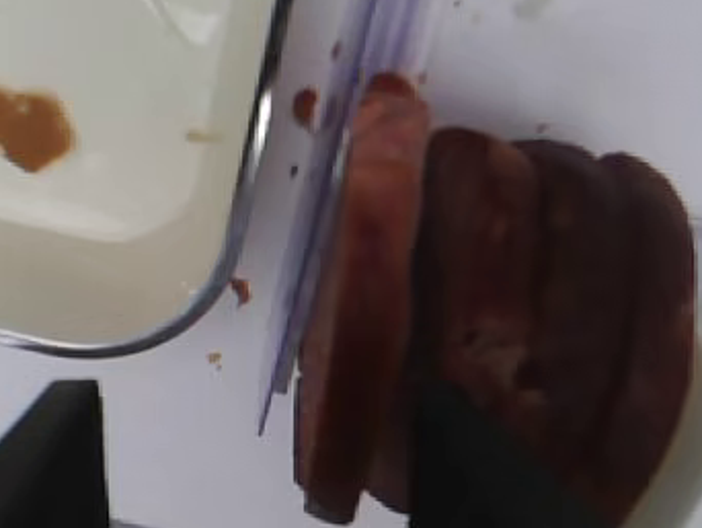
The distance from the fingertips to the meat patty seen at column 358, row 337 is 1.9 centimeters.
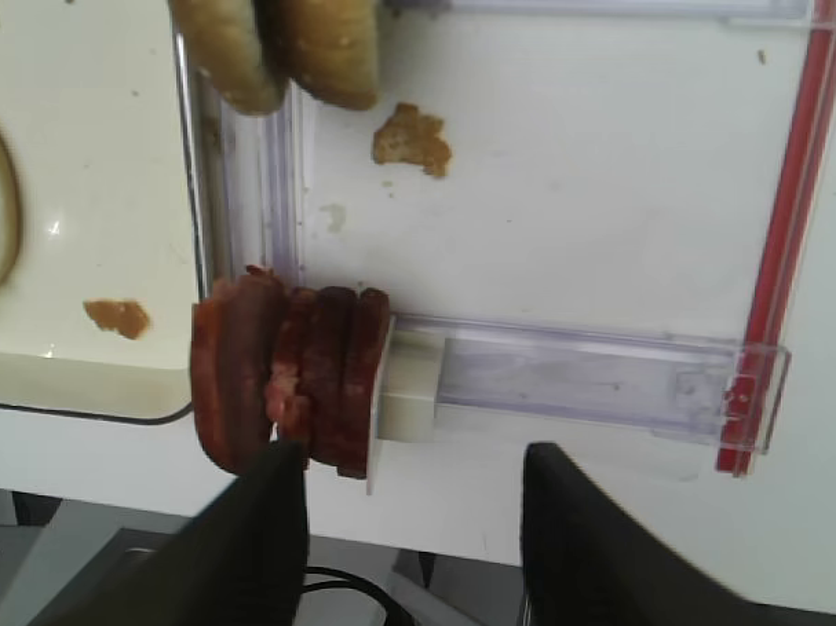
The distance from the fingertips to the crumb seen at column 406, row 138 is 13.3 centimeters.
